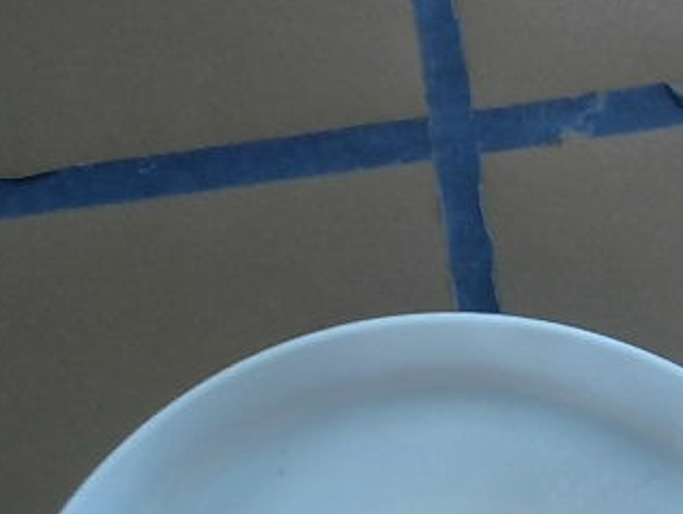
Q1. How far does the camera sit from point (291, 310)? Use a full sentence.
A1. Measured from the camera, point (291, 310) is 21.7 centimeters away.

Q2. How far back from the lens is point (160, 3)? Use a full sentence.
A2. Measured from the camera, point (160, 3) is 23.1 centimeters away.

Q3. Please tell me the depth of point (437, 80) as seen from the camera. Use a full sentence.
A3. The distance between the lens and point (437, 80) is 22.2 centimeters.

